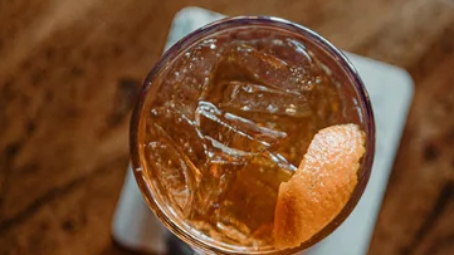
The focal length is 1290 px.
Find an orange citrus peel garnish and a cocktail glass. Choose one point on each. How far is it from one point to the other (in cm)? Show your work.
Orange citrus peel garnish: pixel (318, 185), depth ~ 44.3 cm
Cocktail glass: pixel (242, 132), depth ~ 45.7 cm
Offset in the image plane ~ 3.4 cm
Depth offset = 45.7 - 44.3 = 1.4 cm
Straight-line distance = sqrt(offset in the image plane**2 + depth offset**2) = sqrt(3.4**2 + 1.4**2) = 3.7 cm
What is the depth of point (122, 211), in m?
0.50
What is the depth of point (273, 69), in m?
0.46
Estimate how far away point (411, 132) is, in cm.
50.2
